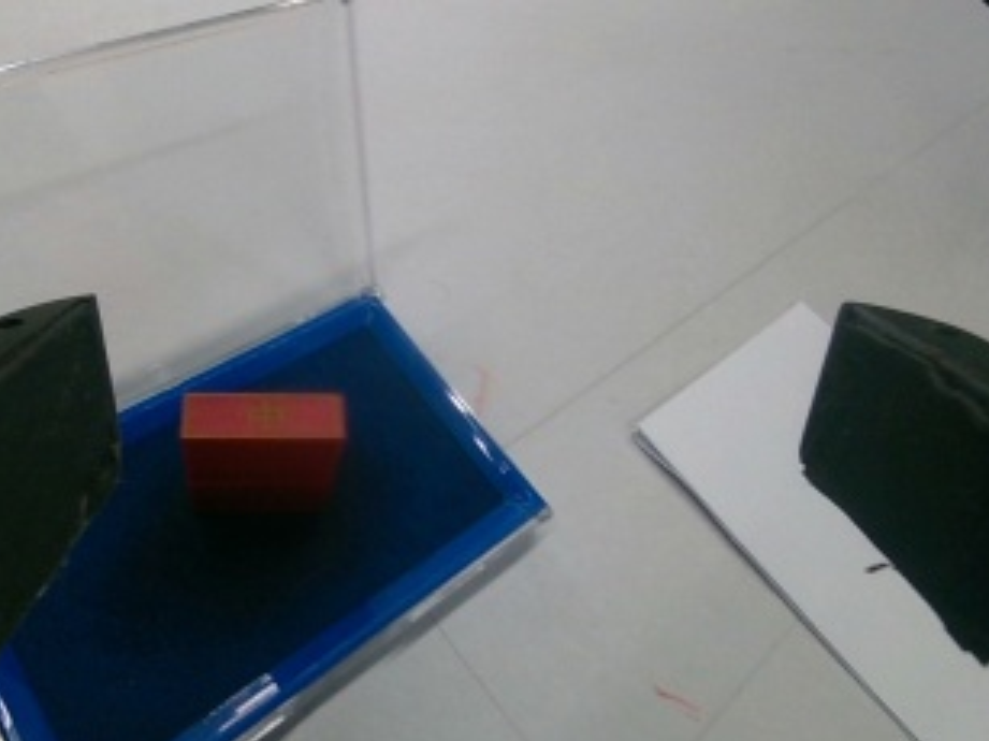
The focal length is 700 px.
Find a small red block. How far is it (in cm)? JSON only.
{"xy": [265, 449], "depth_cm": 14.3}
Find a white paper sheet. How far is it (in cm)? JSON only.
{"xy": [790, 500], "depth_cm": 22.3}
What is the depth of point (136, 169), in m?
0.239
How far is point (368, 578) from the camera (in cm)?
17.1
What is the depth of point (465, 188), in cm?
27.0
